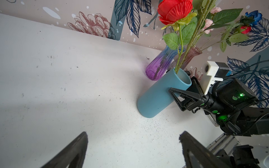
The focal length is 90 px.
<question>Which one is more distant from the lens: the surface at column 132, row 50 or the blue vase at column 155, row 100?</question>
<answer>the surface at column 132, row 50</answer>
<question>Could you estimate how far the surface at column 48, row 6 is from the camera?</question>
<answer>17.1 in</answer>
<question>Tell me how far into the scene the surface at column 90, row 86 sits, measured from the camera.</question>
<answer>14.8 in</answer>
<question>From where this photo was taken, how far away is the surface at column 126, row 152?</question>
<answer>11.8 in</answer>
<question>What depth would a depth sensor at the camera report for the surface at column 170, row 52?</question>
<answer>17.6 in</answer>
